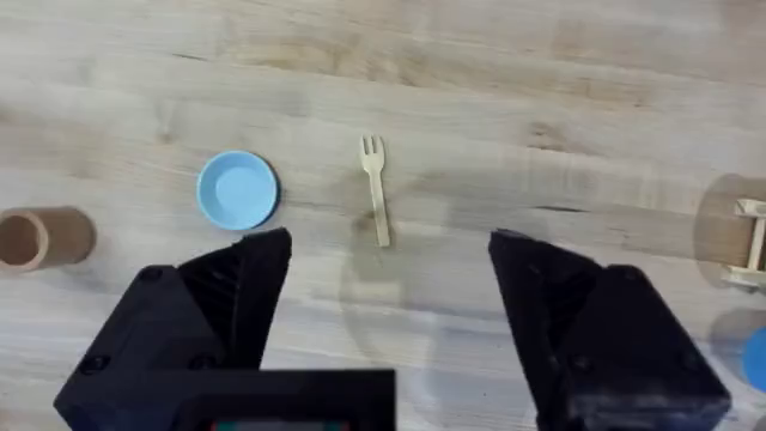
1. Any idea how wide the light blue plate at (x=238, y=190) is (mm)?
82 mm
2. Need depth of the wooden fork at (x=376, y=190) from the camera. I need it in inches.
17.3 in
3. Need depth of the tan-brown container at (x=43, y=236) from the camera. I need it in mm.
386 mm
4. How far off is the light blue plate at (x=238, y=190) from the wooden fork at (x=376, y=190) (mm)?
137 mm
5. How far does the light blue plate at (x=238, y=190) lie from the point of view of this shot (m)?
0.438 m
